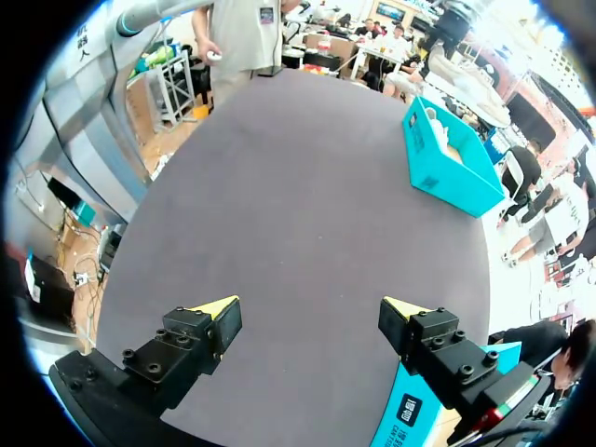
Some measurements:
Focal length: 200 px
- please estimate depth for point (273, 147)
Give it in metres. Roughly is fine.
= 0.46
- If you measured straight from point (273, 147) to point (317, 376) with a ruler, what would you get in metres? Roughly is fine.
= 0.50
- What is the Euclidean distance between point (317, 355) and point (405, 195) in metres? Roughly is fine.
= 0.42
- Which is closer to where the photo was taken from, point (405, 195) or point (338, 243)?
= point (338, 243)
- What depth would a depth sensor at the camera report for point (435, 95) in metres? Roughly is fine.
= 1.55
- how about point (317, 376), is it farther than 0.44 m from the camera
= no
